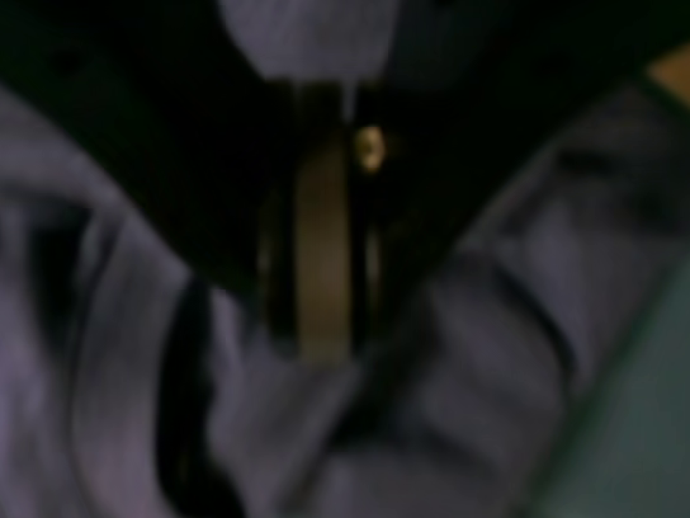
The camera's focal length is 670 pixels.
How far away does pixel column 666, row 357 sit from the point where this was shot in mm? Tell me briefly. Around 290 millimeters.
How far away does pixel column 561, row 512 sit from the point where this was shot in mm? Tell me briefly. Around 293 millimeters.
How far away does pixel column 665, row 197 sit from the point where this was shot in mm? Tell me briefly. Around 260 millimeters.
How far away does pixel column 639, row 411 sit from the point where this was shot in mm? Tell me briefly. Around 292 millimeters.
